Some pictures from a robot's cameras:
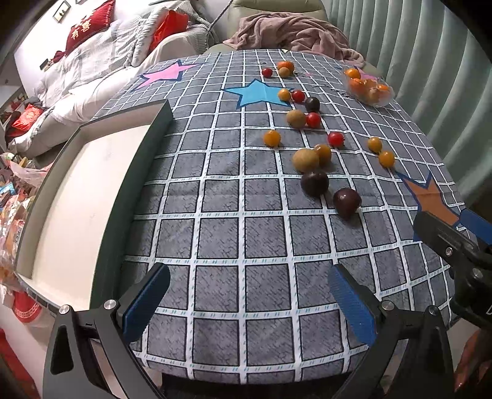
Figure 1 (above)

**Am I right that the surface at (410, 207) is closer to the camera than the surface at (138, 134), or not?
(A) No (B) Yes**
B

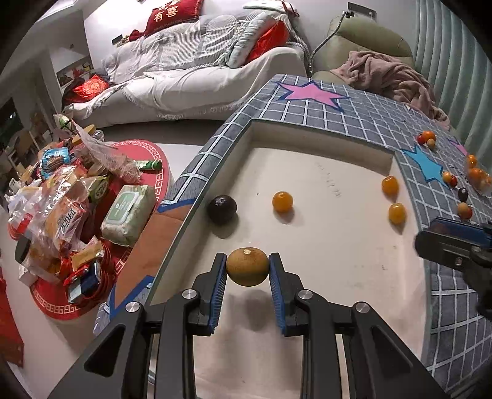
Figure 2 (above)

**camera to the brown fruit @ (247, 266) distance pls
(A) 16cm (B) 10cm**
B

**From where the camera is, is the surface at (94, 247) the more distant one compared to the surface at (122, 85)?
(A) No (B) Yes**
A

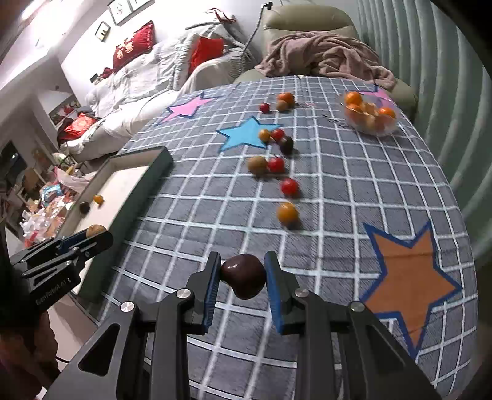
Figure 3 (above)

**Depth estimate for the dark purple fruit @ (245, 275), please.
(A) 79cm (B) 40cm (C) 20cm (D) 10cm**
D

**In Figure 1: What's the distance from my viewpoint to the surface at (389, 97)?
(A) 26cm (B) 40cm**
A

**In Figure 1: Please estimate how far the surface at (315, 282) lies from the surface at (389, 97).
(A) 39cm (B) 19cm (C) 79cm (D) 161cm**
A

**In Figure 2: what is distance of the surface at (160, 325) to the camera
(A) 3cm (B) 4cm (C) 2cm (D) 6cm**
D

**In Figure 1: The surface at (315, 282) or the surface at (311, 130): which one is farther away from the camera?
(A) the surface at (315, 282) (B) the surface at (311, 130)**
B

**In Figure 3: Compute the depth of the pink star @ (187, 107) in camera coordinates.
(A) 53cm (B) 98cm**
A

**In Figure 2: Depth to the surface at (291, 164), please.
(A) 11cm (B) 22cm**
B

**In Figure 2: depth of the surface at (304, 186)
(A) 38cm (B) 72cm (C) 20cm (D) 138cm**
C

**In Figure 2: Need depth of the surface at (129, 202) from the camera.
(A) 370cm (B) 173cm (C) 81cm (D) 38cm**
D

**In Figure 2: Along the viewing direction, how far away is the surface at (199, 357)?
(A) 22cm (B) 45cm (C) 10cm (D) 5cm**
C

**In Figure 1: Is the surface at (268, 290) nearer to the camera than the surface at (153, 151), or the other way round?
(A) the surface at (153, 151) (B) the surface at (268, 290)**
B

